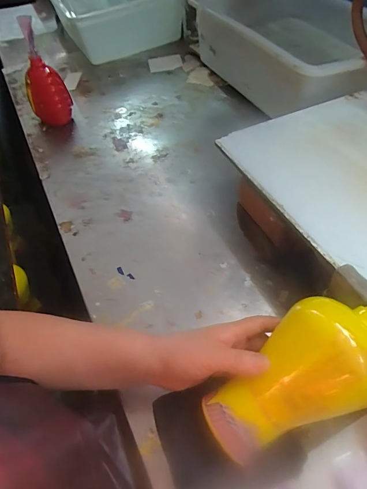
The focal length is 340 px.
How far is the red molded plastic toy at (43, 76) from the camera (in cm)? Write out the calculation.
Edge pixels: (16, 17), (69, 122)
Physical size ~ 27.2 cm
Size in pixels = sqrt((69 - 16)**2 + (122 - 17)**2) = 118 px
Distance from the camera = focal length * physical size / size in pixels = 340 * 27.2 / 118 = 78.4 cm
